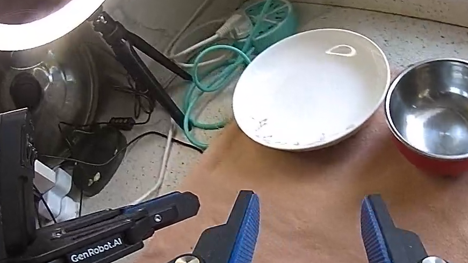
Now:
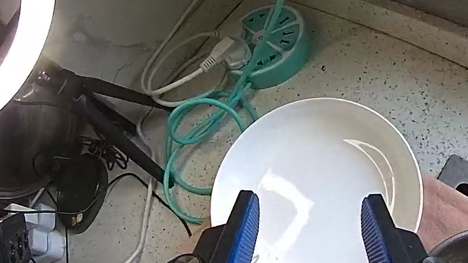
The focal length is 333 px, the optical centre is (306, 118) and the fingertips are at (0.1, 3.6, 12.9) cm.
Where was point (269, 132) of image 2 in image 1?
[274, 56]
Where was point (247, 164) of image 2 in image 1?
[259, 79]
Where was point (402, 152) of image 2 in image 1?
[378, 56]
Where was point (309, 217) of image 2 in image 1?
[311, 107]
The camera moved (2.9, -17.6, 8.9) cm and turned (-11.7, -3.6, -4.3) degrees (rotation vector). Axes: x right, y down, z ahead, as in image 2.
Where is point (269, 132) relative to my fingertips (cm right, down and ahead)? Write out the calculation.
Same point in image 1: (274, 56)
Lens distortion: small
With the camera's turn undone = (274, 56) rotated by (11.7, 3.6, 4.3) degrees = (301, -19)
Disparity in y = -19 - 132 = -151 px
Pixels from centre = -19 - 118 = -137 px
Depth = (focal length * move down - pixels from centre * move ahead) / disparity = (333 * (-17.6) - (-137) * 8.9) / (-151) = (-5860.8 - (-1219.3)) / (-151) = -4641.5 / (-151) = 30.7 cm
Right of the camera = (x - centre x) * depth / focal length = (269 - 306) * 30.7 / 333 = -3.4 cm
Down from the camera = (y - centre y) * depth / focal length = (132 - 118) * 30.7 / 333 = 1.3 cm
Offset = (right, down, depth) - fingertips = (-3.4, 1.3, 30.7) - (0.1, 3.6, 12.9) = (-3.5, -2.3, 17.8) cm
Between the fingers? no
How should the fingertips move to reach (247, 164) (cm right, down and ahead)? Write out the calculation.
Same point in image 1: (259, 79)
Lens distortion: small
With the camera's turn undone = (259, 79) rotated by (11.7, 3.6, 4.3) degrees = (284, 5)
Disparity in y = 5 - 164 = -159 px
Pixels from centre = 5 - 118 = -113 px
Depth = (focal length * move down - pixels from centre * move ahead) / disparity = (333 * (-17.6) - (-113) * 8.9) / (-159) = (-5860.8 - (-1005.7)) / (-159) = -4855.1 / (-159) = 30.5 cm
Right of the camera: about -5.5 cm
Down from the camera: about 4.4 cm
Offset = (right, down, depth) - fingertips = (-5.5, 4.4, 30.5) - (0.1, 3.6, 12.9) = (-5.6, 0.8, 17.6) cm
Between the fingers? no
